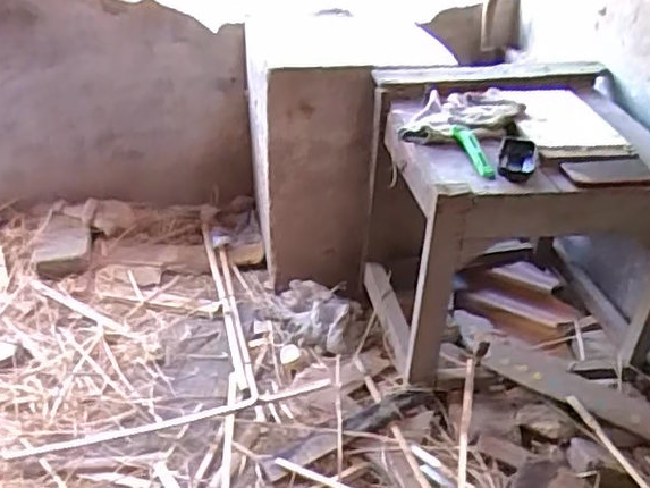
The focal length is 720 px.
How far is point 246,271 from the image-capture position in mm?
1560

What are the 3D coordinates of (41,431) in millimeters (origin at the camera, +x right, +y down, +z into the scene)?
(-436, 289, 1123)

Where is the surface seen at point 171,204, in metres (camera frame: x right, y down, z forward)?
(-0.415, -0.106, 1.966)

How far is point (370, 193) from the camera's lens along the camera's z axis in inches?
53.35

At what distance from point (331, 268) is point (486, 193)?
61.5cm

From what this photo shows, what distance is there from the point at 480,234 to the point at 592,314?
0.458 metres

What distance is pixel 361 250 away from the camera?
147.3 centimetres

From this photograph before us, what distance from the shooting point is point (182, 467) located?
1.058 metres

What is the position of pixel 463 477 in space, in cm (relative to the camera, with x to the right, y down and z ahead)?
(20.0, 33.7, 103.0)

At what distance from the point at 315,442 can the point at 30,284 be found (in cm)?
75.1

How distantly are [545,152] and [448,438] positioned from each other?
1.551 ft

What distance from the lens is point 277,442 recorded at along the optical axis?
3.686 ft

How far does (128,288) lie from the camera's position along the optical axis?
1.475 metres

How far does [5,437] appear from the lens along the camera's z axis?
1.118 meters

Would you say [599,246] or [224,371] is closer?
[224,371]

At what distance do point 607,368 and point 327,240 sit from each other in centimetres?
61.0

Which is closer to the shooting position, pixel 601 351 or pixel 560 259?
pixel 601 351

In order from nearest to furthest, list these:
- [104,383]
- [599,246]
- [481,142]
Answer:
[481,142] → [104,383] → [599,246]

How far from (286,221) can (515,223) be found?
2.084 ft

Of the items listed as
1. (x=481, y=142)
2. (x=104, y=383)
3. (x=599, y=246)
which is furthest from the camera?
(x=599, y=246)

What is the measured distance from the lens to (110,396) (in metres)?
1.195

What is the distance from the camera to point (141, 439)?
1111 mm

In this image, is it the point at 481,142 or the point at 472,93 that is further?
the point at 472,93
